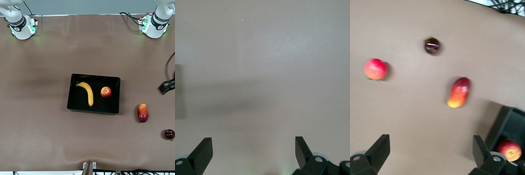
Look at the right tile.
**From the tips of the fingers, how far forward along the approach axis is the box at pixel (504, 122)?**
Approx. 28.0 cm.

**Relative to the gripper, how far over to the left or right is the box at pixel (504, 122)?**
Close to 21.5 cm to the right.

